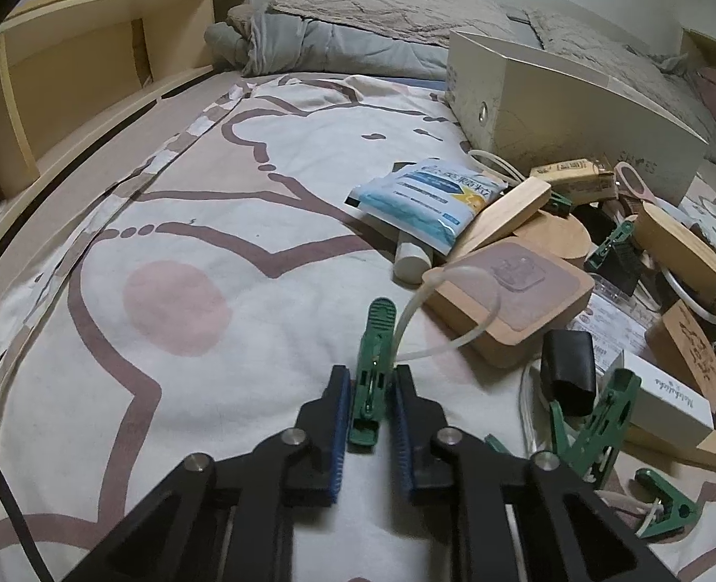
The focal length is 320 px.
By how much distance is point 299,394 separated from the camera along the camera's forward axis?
11.5 centimetres

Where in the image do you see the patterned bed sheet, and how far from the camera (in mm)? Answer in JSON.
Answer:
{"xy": [164, 230], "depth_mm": 163}

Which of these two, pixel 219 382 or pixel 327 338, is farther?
pixel 327 338

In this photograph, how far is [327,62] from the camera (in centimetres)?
60.1

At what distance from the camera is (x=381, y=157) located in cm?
26.5

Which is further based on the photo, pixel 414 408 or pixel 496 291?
pixel 496 291

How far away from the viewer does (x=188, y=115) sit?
391mm

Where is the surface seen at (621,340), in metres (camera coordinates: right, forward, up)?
(0.147, 0.132, -0.027)

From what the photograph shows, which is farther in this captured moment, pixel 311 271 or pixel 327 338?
pixel 311 271

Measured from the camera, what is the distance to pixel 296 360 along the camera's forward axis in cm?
12.5

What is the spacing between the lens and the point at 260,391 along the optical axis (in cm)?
11.4

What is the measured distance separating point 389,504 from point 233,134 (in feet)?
1.06

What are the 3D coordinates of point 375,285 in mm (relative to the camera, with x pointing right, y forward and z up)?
(9, 159, 3)

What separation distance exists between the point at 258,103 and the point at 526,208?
333 millimetres

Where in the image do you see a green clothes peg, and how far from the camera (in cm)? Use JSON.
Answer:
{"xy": [372, 371], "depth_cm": 11.1}

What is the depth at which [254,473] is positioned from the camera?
0.06m

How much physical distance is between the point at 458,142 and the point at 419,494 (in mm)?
335

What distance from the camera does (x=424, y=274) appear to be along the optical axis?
0.502 feet

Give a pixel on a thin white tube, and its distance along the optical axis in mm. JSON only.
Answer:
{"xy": [472, 337], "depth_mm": 123}

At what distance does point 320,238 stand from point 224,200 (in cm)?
7.4
